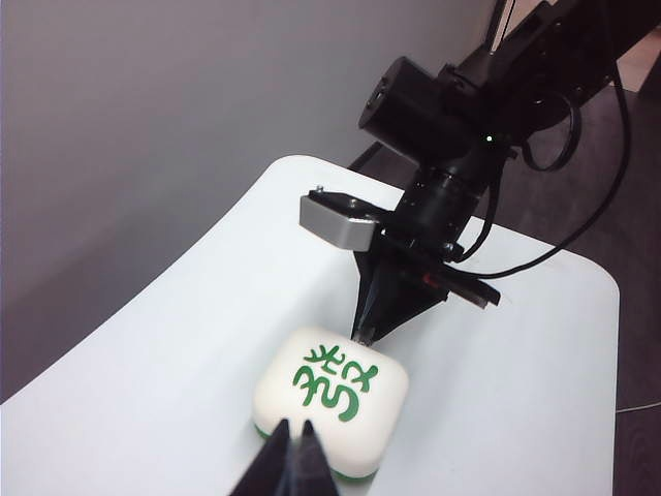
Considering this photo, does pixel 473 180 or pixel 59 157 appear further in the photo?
pixel 59 157

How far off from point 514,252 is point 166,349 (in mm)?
408

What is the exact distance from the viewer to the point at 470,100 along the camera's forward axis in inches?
13.24

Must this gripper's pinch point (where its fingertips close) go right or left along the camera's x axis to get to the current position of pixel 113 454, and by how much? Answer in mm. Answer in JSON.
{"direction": "left", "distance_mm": 154}

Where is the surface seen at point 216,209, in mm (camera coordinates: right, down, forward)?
(-302, -98, 1152)

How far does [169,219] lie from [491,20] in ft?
7.984

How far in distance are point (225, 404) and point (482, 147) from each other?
285 mm

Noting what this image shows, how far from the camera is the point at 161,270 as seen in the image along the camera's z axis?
106.3cm

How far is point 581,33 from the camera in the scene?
0.955ft

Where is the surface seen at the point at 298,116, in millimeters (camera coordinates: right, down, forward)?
(-113, -372, 1313)

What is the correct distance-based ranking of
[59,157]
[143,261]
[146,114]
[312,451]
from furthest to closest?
[143,261]
[146,114]
[59,157]
[312,451]

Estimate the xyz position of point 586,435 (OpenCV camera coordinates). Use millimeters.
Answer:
(207, 156, 394)

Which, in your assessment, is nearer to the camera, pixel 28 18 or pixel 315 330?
pixel 315 330

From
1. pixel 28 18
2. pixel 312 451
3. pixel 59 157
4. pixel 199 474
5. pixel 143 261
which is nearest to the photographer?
pixel 312 451

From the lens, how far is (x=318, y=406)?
318 mm

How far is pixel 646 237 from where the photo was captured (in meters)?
1.824

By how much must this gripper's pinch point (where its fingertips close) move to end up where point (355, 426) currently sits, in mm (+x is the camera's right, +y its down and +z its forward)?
(20, 79, 217)

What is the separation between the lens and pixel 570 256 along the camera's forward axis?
1.891 feet

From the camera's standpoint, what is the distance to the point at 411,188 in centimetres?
37.3

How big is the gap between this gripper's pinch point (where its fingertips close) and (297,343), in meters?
0.264

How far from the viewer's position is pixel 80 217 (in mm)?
813

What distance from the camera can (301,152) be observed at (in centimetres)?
141.0

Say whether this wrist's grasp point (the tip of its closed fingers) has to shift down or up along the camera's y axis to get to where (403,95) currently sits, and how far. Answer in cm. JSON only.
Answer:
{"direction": "up", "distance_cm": 14.7}

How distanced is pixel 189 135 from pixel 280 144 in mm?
358

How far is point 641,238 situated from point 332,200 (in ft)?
6.244

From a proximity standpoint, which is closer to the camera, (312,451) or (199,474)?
(312,451)

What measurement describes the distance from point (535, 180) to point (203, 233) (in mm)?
1508
